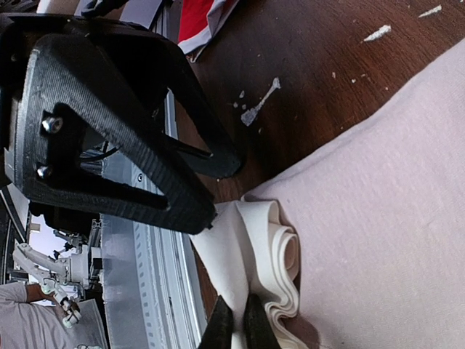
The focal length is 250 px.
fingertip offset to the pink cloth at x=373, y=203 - 1.6 inches to the right, 2.0 inches up, 0.1 inches back
